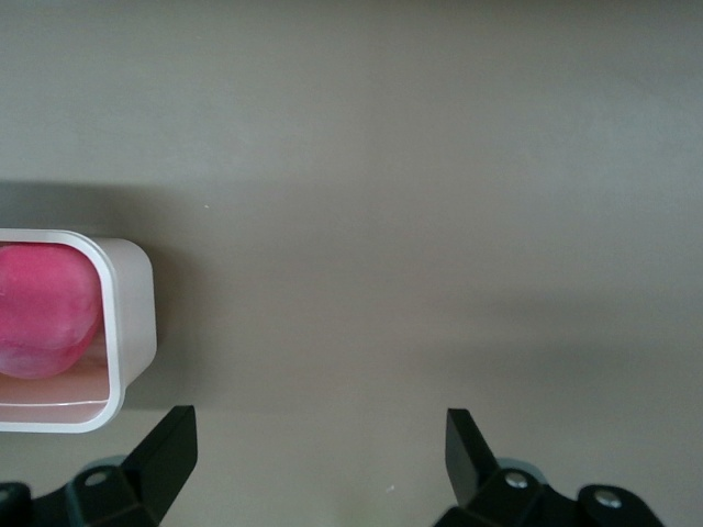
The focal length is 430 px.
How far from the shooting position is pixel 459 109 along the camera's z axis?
555 millimetres

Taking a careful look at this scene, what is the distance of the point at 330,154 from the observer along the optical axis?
0.570m

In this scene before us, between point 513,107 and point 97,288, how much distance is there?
1.839 ft

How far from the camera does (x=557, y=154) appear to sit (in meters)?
0.559

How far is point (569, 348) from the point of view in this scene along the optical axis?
0.599m

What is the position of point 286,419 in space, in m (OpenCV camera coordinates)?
(-0.102, 0.232, 0.634)

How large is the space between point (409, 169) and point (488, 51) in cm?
18.0

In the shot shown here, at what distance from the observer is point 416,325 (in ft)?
1.979

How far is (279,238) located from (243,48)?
0.832ft

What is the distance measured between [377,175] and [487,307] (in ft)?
0.786

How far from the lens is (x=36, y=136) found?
1.905 ft

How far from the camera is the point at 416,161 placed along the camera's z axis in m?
0.567

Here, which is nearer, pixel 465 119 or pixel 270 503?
pixel 465 119

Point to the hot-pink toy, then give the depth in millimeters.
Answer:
(38, 314), 471 millimeters

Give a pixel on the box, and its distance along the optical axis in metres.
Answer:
(127, 318), 0.500 metres

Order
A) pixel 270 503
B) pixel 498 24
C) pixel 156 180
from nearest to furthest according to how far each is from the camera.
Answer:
pixel 498 24 < pixel 156 180 < pixel 270 503

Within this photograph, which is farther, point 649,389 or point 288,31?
point 649,389

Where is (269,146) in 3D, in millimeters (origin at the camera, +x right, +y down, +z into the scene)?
(-114, -160, 572)

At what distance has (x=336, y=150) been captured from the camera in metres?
0.569
